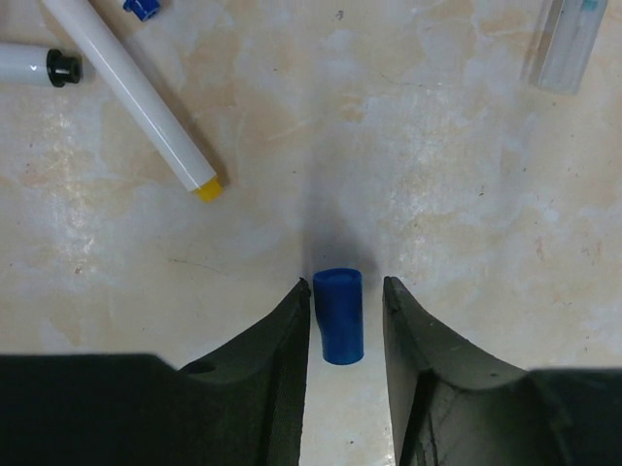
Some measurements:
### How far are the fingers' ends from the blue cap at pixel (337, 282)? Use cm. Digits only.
1.0

